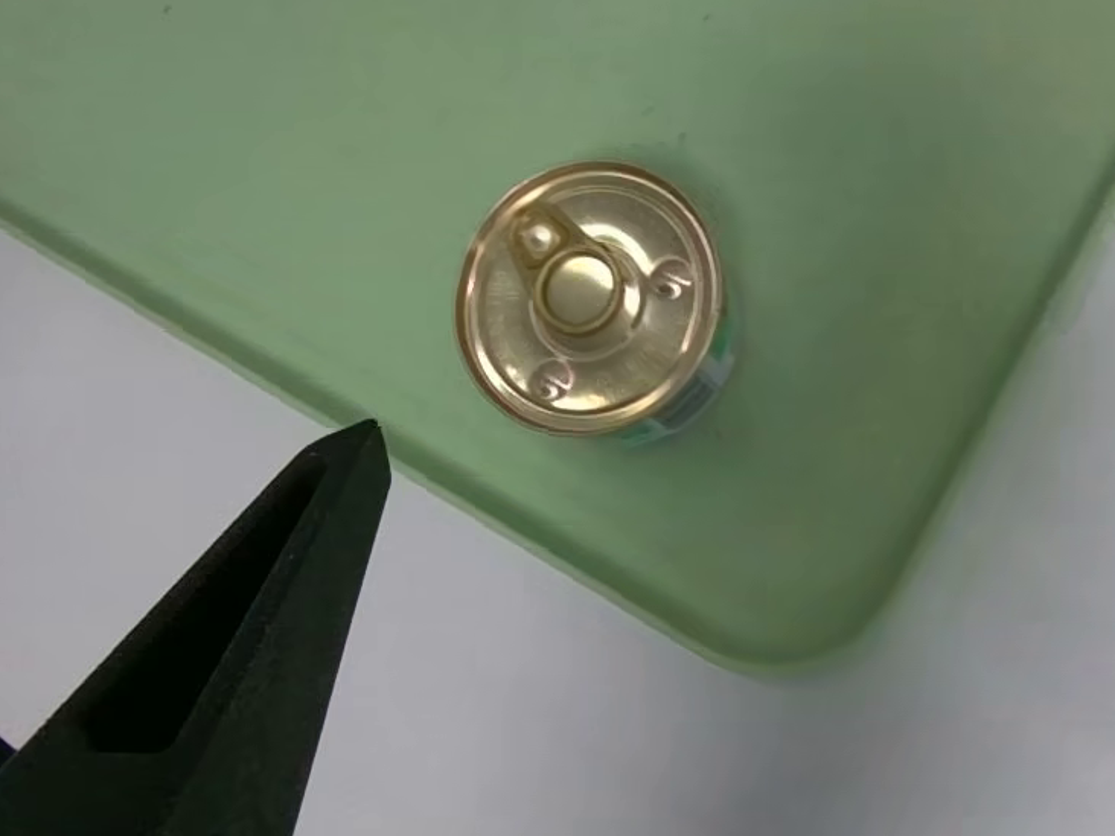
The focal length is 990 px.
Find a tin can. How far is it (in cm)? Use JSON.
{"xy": [591, 331], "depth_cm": 23.1}
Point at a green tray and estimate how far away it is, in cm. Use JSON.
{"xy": [247, 118], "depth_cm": 30.3}
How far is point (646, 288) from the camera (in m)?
0.23
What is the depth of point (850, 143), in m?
0.26
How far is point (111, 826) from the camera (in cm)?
6.6
